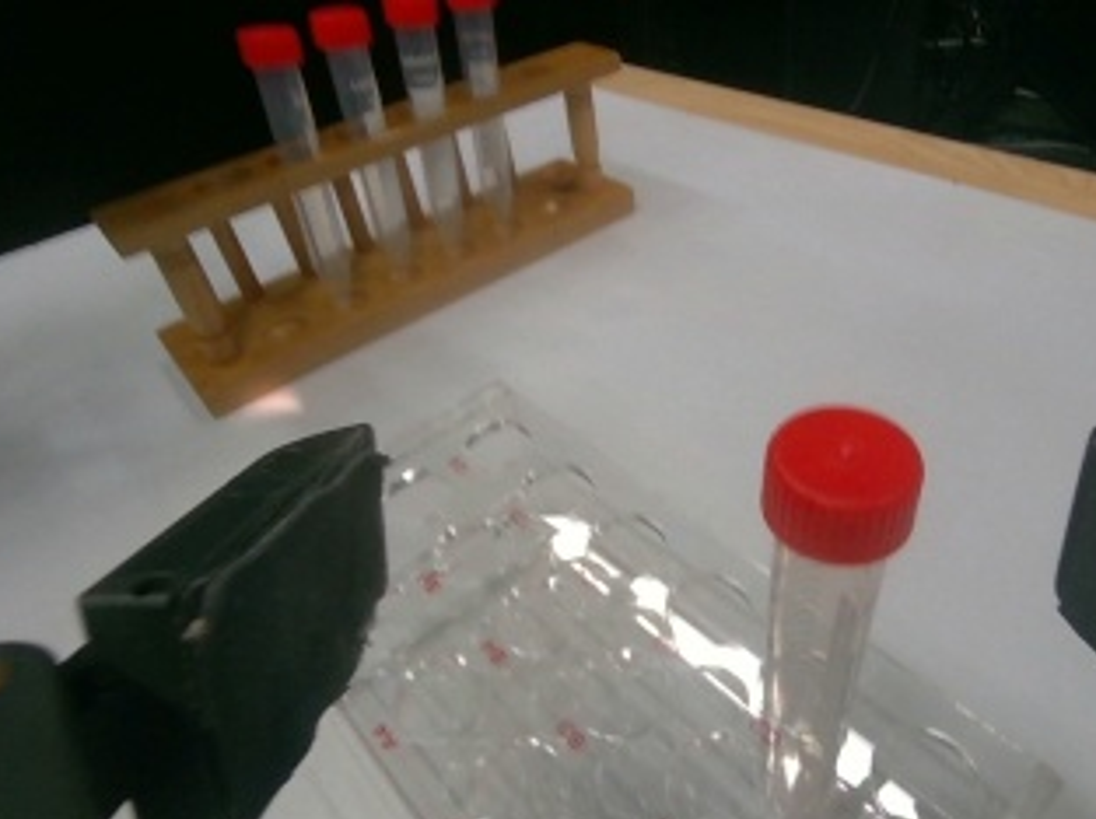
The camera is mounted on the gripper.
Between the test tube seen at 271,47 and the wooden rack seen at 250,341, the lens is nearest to the test tube.
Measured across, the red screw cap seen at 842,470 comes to 2.0 centimeters.
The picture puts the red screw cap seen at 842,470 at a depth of 9.9 centimeters.
